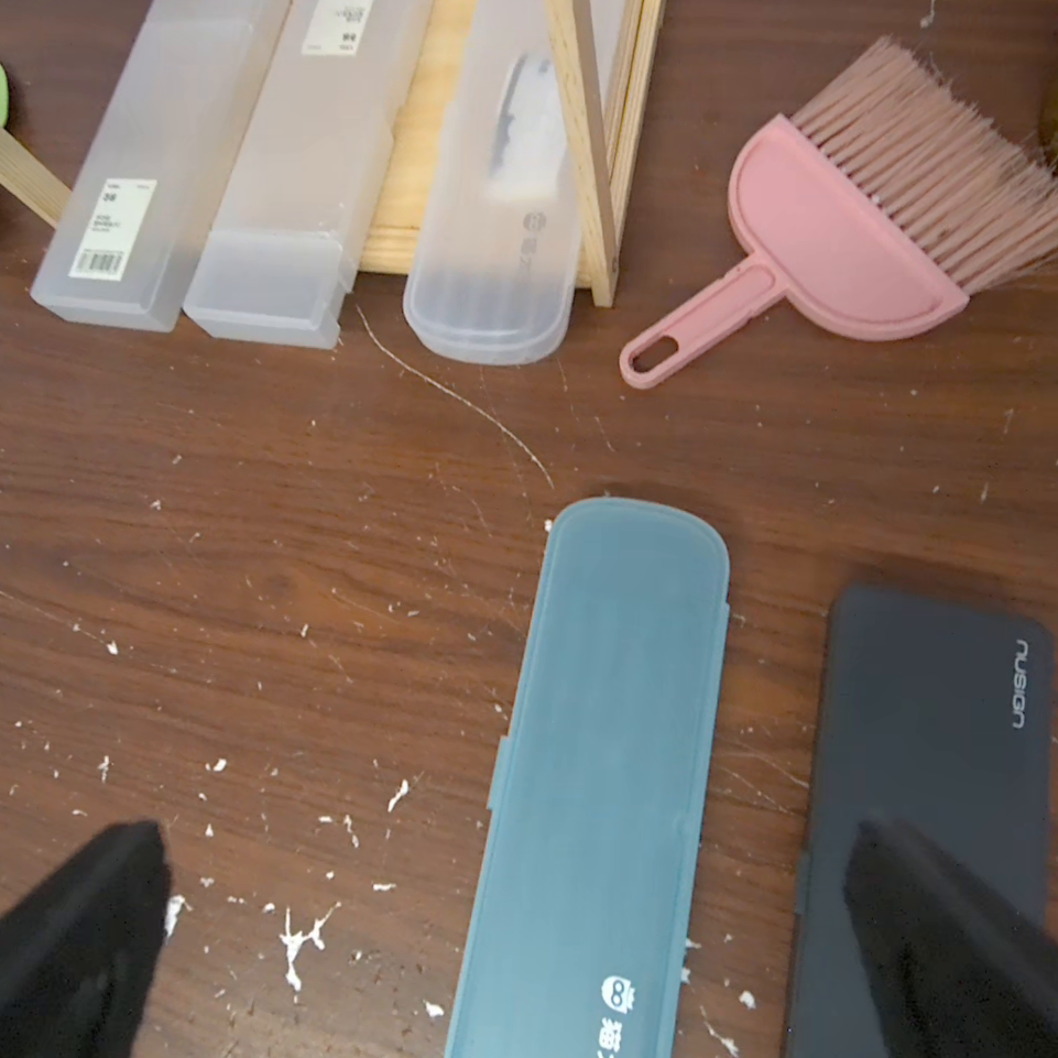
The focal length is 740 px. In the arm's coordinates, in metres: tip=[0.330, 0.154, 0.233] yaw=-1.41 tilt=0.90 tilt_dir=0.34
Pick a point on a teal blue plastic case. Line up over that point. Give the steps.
Teal blue plastic case: at (565, 1014)
Where the gripper would land: (596, 826)
Error right in the image: about -0.014 m
Error up in the image: about -0.055 m
Image right, in the arm's axes = (cos(yaw), sin(yaw)) = (cos(-1.41), sin(-1.41)) = (0.160, -0.987)
Image up, in the arm's axes = (-sin(yaw), cos(yaw)) = (0.987, 0.160)
Move = error right * image right + error up * image up = -0.014 * (0.160, -0.987) + (-0.055) * (0.987, 0.160) = (-0.057, 0.005) m
Target = tip + move = (0.330, 0.154) + (-0.057, 0.005) = (0.273, 0.159) m
Distance to move = sqrt((-0.057)^2 + 0.005^2) = 0.057 m
Lined up to begin with (within 0.02 m)? 0.057 >= 0.02, so no
